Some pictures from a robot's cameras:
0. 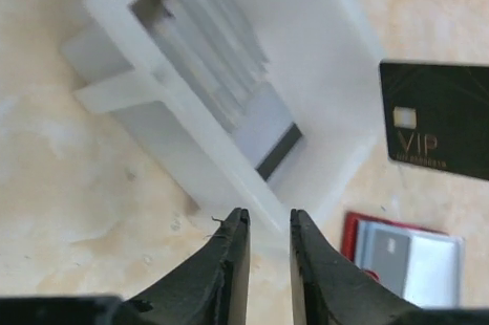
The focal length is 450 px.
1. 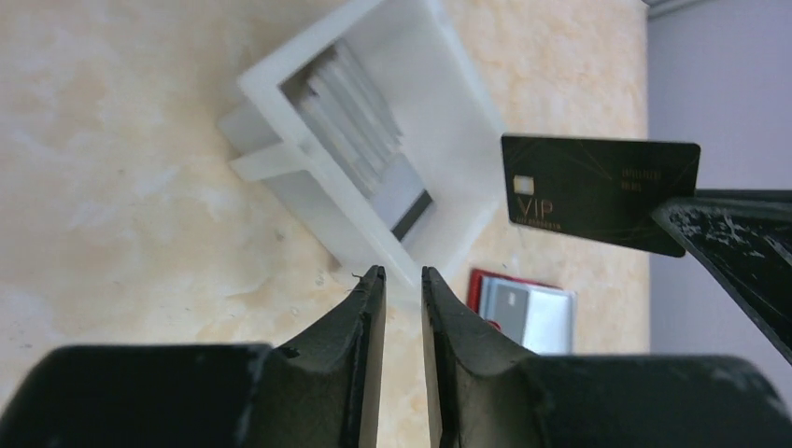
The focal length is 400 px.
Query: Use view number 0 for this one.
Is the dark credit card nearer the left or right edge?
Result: Right.
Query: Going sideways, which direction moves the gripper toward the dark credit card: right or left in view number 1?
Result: Right.
